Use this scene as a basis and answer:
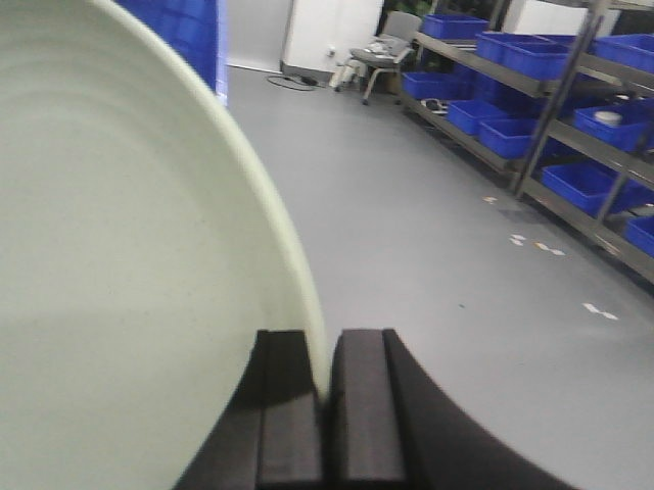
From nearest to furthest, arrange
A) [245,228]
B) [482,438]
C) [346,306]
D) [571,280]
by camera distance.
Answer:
[482,438], [245,228], [346,306], [571,280]

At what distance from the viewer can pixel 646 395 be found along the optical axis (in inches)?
67.16

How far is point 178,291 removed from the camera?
5.87 inches

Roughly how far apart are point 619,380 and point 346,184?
1632mm

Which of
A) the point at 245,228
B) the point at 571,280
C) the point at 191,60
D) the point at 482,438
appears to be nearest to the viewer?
the point at 482,438

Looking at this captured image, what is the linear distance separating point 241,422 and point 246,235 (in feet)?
0.181

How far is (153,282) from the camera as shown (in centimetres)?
15.1

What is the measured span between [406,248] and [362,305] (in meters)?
0.537

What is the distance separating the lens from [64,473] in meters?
0.151

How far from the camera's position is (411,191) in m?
2.929

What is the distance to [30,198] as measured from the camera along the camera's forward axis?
0.513 feet

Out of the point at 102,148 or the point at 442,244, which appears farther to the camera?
the point at 442,244

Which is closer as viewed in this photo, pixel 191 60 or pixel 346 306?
pixel 191 60

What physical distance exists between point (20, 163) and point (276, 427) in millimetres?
124

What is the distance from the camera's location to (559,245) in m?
2.621

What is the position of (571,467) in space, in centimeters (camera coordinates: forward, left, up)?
(139.5, -67.0, -65.6)

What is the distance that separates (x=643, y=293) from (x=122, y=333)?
2641 mm

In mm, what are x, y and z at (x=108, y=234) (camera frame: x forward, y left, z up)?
(154, 66, -2)

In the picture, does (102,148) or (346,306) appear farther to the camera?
(346,306)

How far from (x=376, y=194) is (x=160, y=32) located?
83.62 inches

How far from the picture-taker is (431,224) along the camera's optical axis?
2597 millimetres

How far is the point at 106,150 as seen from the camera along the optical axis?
15.1 centimetres

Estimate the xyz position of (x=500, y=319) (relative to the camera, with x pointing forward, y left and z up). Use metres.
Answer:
(1.957, -0.668, -0.351)
